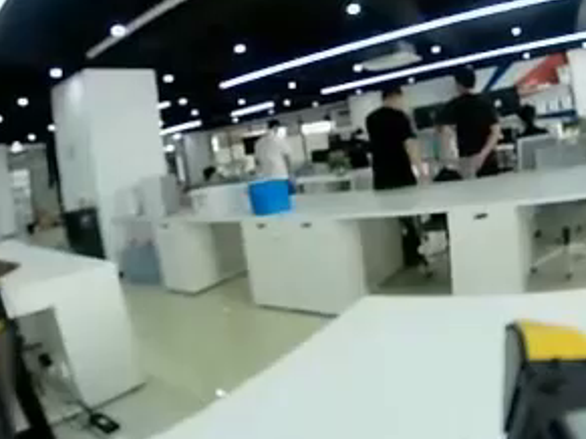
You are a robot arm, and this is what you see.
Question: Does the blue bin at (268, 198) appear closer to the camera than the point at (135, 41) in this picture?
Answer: Yes

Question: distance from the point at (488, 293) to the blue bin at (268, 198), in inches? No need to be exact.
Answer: 67 in

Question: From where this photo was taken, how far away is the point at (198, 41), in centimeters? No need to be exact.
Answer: 455 cm

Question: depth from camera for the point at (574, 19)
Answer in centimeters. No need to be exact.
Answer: 440 cm

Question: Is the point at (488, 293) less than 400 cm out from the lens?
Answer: Yes

